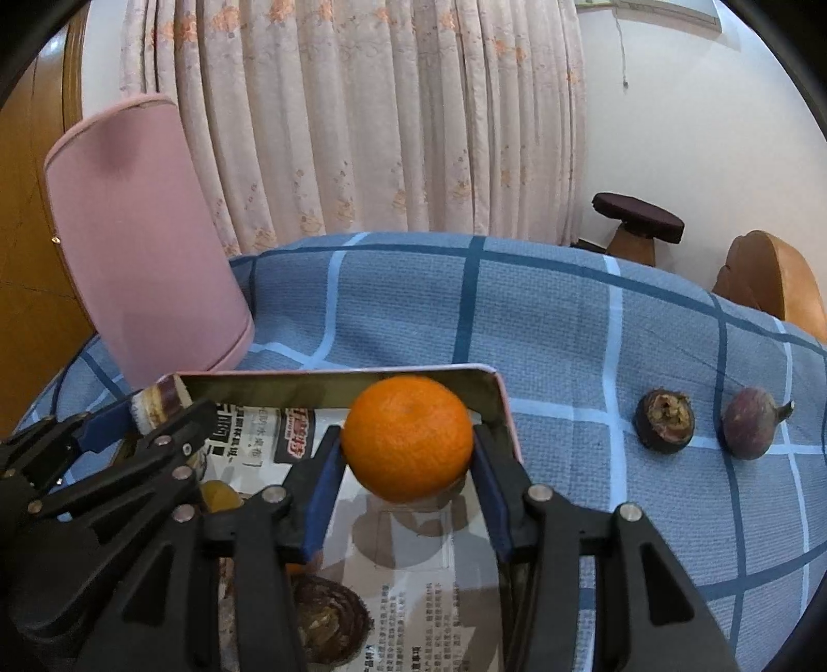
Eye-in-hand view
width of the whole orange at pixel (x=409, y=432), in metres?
To grasp the whole orange at pixel (x=409, y=432), the gripper must open about 0.043 m.
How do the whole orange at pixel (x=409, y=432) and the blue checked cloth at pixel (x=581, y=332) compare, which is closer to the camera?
For the whole orange at pixel (x=409, y=432) versus the blue checked cloth at pixel (x=581, y=332), closer to the camera is the whole orange.
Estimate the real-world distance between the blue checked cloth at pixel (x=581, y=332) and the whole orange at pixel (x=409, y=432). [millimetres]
The distance of the blue checked cloth at pixel (x=581, y=332) from the whole orange at pixel (x=409, y=432) is about 152 mm.
